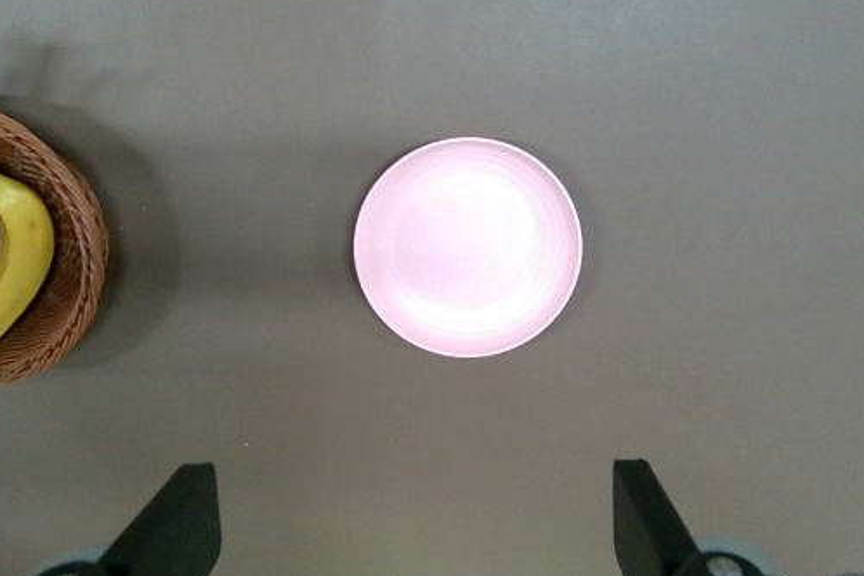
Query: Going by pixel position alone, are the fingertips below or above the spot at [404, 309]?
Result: Below.
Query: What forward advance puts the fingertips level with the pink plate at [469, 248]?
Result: 16.8 inches.
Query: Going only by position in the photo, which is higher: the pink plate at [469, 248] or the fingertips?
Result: The pink plate at [469, 248].
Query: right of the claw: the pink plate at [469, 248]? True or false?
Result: True.
